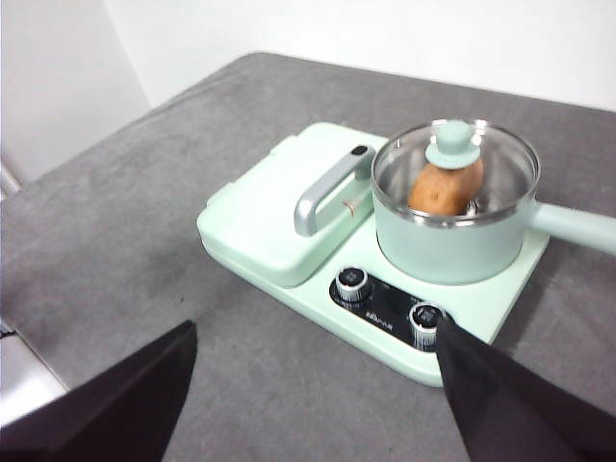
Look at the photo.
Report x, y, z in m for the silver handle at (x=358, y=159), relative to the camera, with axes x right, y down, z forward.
(0.048, -0.080, 0.490)

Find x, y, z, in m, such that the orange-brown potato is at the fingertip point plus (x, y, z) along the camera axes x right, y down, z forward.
(0.121, -0.066, 0.299)

